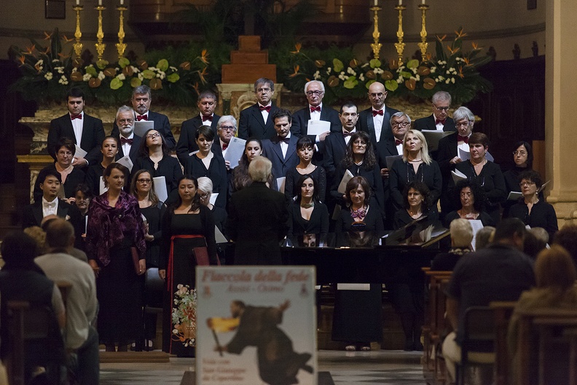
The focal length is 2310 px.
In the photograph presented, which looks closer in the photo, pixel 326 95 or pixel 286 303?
pixel 286 303

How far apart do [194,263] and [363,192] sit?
1.89 metres

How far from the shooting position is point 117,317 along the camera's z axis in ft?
54.7

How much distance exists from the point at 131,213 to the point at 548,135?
685cm

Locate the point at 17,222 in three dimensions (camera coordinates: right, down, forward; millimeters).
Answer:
(-2974, 323, 25263)

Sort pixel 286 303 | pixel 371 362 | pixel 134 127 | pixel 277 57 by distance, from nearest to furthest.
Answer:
pixel 286 303, pixel 371 362, pixel 134 127, pixel 277 57

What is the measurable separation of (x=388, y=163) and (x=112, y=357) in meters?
3.63

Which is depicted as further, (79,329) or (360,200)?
(360,200)

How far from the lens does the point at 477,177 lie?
1860 centimetres

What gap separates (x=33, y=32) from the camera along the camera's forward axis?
1160 inches

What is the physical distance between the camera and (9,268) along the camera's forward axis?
11.8 metres

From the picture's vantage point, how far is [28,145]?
2696 centimetres

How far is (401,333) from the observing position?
17814 millimetres

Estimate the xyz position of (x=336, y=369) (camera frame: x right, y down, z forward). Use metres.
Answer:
(0.33, 1.19, 15.49)

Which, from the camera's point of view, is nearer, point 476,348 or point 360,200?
point 476,348

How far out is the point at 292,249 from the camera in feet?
51.3

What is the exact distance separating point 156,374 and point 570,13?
790 centimetres

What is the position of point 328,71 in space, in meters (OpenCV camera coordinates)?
(0.40, -1.19, 22.80)

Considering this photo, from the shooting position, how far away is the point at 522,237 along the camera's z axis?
12141mm

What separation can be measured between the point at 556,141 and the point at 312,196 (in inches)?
182

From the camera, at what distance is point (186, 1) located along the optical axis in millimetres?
28014

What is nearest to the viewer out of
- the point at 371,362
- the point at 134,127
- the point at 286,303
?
the point at 286,303

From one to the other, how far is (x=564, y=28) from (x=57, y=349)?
35.6ft
